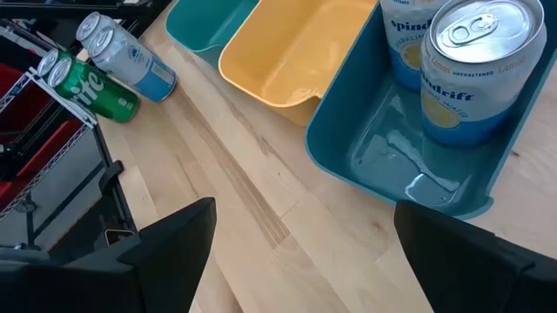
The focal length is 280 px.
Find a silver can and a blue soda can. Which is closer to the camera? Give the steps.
Silver can: at (486, 37), depth ~ 16.4 cm
Blue soda can: at (120, 56), depth ~ 39.9 cm
Comparison: 16.4 < 39.9
Closer: silver can
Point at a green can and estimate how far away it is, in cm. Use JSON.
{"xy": [82, 85], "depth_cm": 42.8}
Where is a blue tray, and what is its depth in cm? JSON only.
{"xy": [368, 144], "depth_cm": 29.6}
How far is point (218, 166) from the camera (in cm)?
38.3
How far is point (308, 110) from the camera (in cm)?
28.9
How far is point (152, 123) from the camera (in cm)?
48.1
